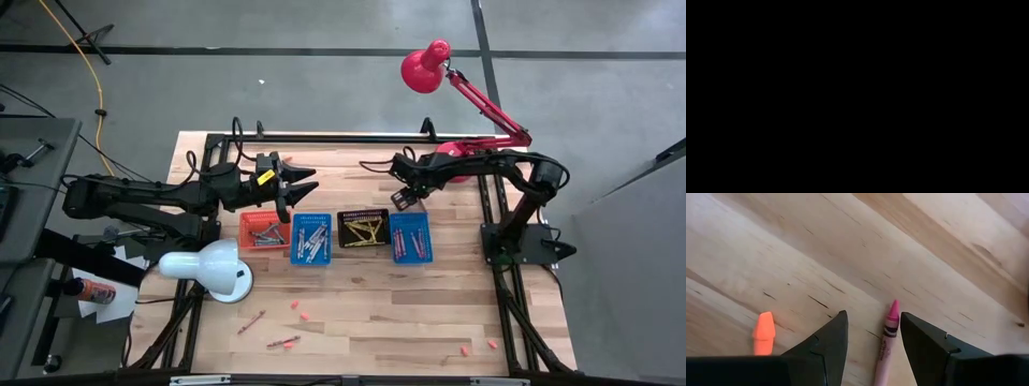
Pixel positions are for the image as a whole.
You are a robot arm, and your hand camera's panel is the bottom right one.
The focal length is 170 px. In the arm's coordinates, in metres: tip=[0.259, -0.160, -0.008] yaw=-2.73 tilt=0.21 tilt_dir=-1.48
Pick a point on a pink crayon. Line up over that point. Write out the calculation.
Pink crayon: at (885, 340)
Where the gripper would land: (876, 316)
Gap right in the image ≈ 0.006 m
Gap up in the image ≈ -0.016 m
Image right, in the arm's axes = (cos(yaw), sin(yaw)) = (cos(-2.73), sin(-2.73)) = (-0.916, -0.400)
Image up, in the arm's axes = (-sin(yaw), cos(yaw)) = (0.400, -0.916)
Move = gap right · image right + gap up · image up = 0.006 · (-0.916, -0.400) + (-0.016) · (0.400, -0.916) = (-0.012, 0.012) m
New position = tip + move = (0.259, -0.160) + (-0.012, 0.012) = (0.247, -0.148) m
Length of the move = √((-0.012)² + 0.012²) = 0.017 m
Lined up already (within 0.02 m)? 0.017 < 0.02, so yes
